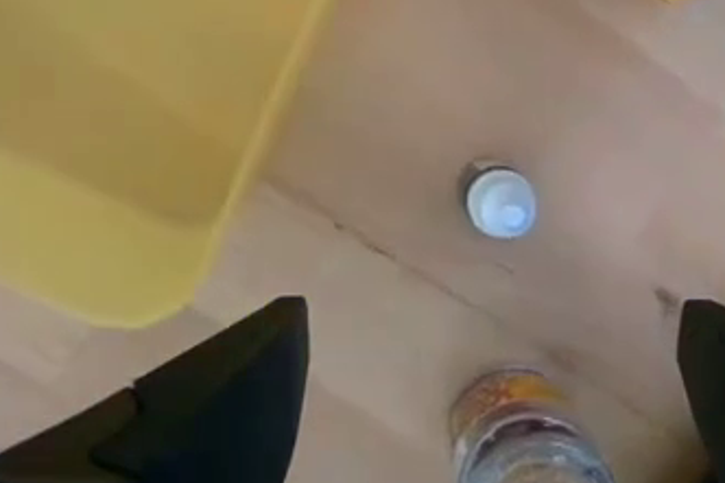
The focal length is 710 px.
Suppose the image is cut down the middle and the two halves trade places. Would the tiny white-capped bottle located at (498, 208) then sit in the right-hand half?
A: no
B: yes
A
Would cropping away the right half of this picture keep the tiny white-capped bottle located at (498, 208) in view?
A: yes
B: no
B
